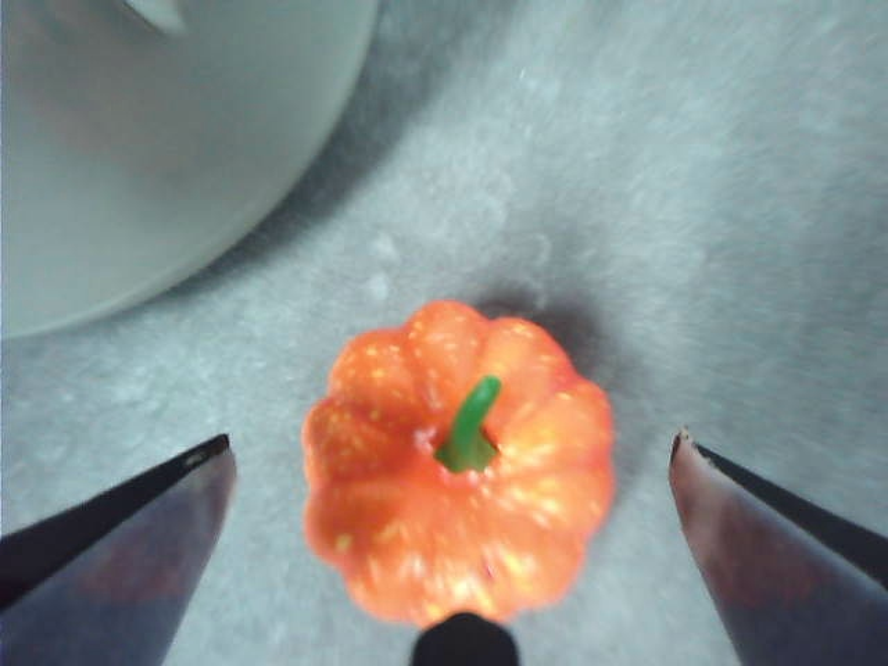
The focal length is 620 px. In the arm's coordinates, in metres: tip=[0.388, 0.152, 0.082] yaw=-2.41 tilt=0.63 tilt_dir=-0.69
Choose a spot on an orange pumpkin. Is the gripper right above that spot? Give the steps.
Orange pumpkin: pixel (461, 491)
Where the gripper would land: (458, 454)
Gap right in the picture ≈ 0.000 m
Gap up in the picture ≈ -0.008 m
Picture right, in the arm's axes = (cos(yaw), sin(yaw)) = (cos(-2.41), sin(-2.41)) = (-0.744, -0.668)
Picture up, in the arm's axes = (-sin(yaw), cos(yaw)) = (0.668, -0.744)
Move = gap right × picture right + gap up × picture up = 0.000 × (-0.744, -0.668) + (-0.008) × (0.668, -0.744) = (-0.005, 0.006) m
Goal = tip + move = (0.388, 0.152) + (-0.005, 0.006) = (0.383, 0.158) m
Length of the move = √((-0.005)² + 0.006²) = 0.008 m
Lined up (within 0.02 m)? 0.008 < 0.02, so yes
